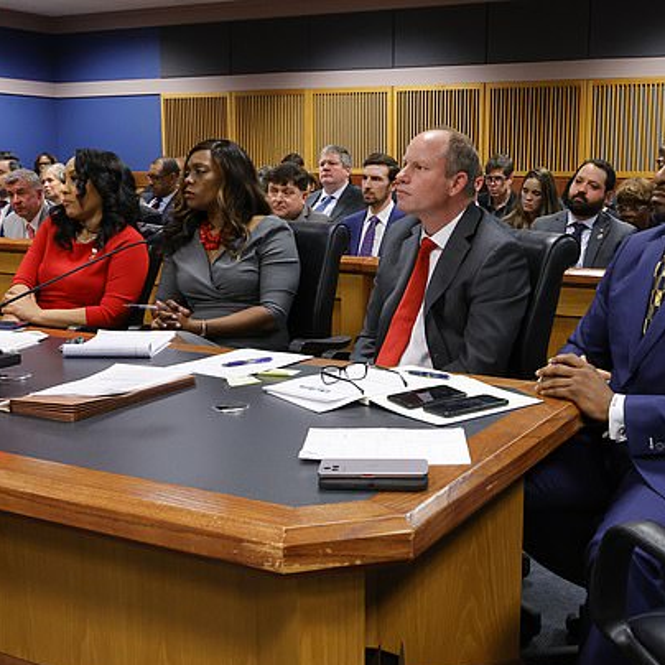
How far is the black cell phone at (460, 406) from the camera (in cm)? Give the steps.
Edges: (427, 412), (501, 398)
Physical span across the line of sight ≈ 14.4 cm
Span in the image = √((501 − 427)² + (412 − 398)²) = 75 px
Focal length ≈ 950 px
Depth = focal length × physical span / span in the image = 950 × 14.4 / 75 = 182.4 cm
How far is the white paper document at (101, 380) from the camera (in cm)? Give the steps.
Edges: (30, 395), (190, 373)
Physical span across the line of sight ≈ 33.2 cm
Span in the image = √((190 − 30)² + (395 − 373)²) = 162 px
Depth = focal length × physical span / span in the image = 950 × 33.2 / 162 = 194.7 cm
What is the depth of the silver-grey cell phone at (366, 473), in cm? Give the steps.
Edges: (317, 475), (428, 475)
Physical span across the line of sight ≈ 16.1 cm
Span in the image = 428 − 317 = 111 px
Depth = focal length × physical span / span in the image = 950 × 16.1 / 111 = 137.8 cm
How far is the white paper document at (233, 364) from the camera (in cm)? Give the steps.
Edges: (172, 366), (310, 357)
Physical span across the line of sight ≈ 32.5 cm
Span in the image = √((310 − 172)² + (366 − 357)²) = 138 px
Depth = focal length × physical span / span in the image = 950 × 32.5 / 138 = 223.7 cm
